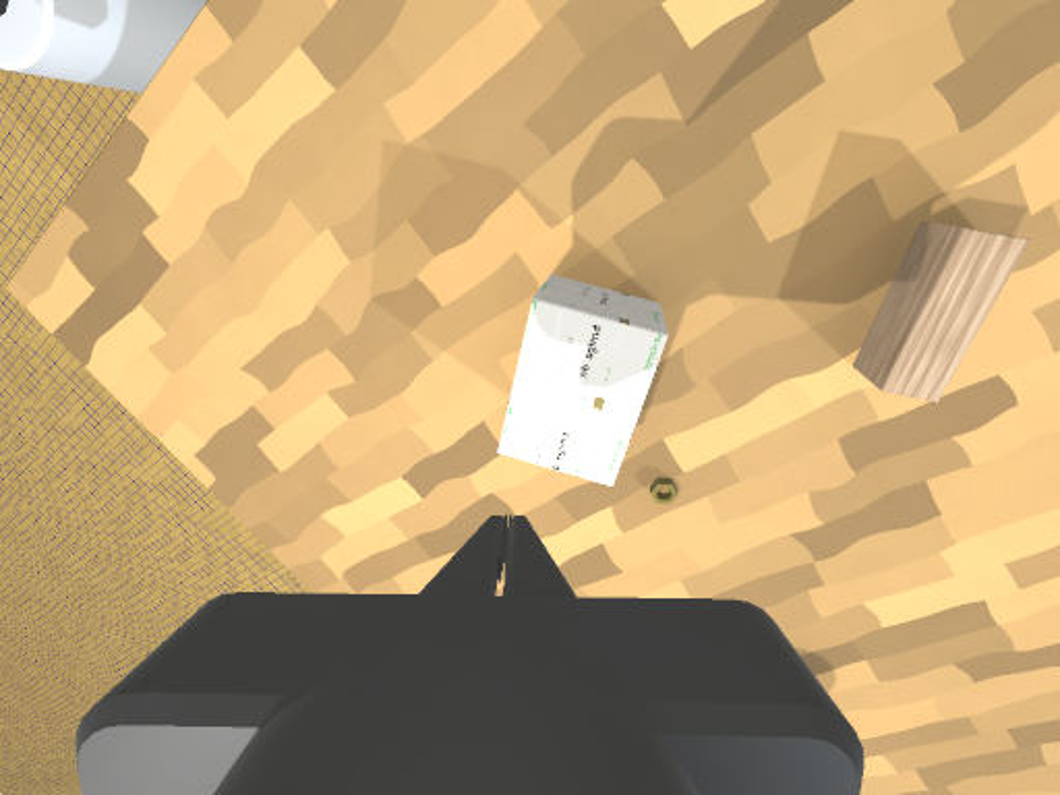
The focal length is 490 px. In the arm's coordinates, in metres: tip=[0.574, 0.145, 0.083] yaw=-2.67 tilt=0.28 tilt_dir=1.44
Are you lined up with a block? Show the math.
Block: pixel (936, 307)
Where the gripper would land: (546, 411)
Offset right in the image ≈ 0.184 m
Offset up in the image ≈ 0.059 m
Image right, in the arm's axes = (cos(yaw), sin(yaw)) = (cos(-2.67), sin(-2.67)) = (-0.891, -0.454)
Image up, in the arm's axes = (-sin(yaw), cos(yaw)) = (0.454, -0.891)
Move = offset right * image right + offset up * image up = 0.184 * (-0.891, -0.454) + 0.059 * (0.454, -0.891) = (-0.137, -0.136) m
Target = tip + move = (0.574, 0.145) + (-0.137, -0.136) = (0.437, 0.009) m
Length of the move = sqrt((-0.137)^2 + (-0.136)^2) = 0.193 m
Lined up (within 0.02 m)? 0.193 >= 0.02, so no
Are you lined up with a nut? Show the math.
Nut: pixel (663, 495)
Where the gripper would land: (546, 411)
Offset right in the image ≈ 0.075 m
Offset up in the image ≈ -0.089 m
Image right, in the arm's axes = (cos(yaw), sin(yaw)) = (cos(-2.67), sin(-2.67)) = (-0.891, -0.454)
Image up, in the arm's axes = (-sin(yaw), cos(yaw)) = (0.454, -0.891)
Move = offset right * image right + offset up * image up = 0.075 * (-0.891, -0.454) + (-0.089) * (0.454, -0.891) = (-0.107, 0.045) m
Target = tip + move = (0.574, 0.145) + (-0.107, 0.045) = (0.467, 0.190) m
Length of the move = sqrt((-0.107)^2 + 0.045^2) = 0.116 m
Lined up (within 0.02 m)? 0.116 >= 0.02, so no
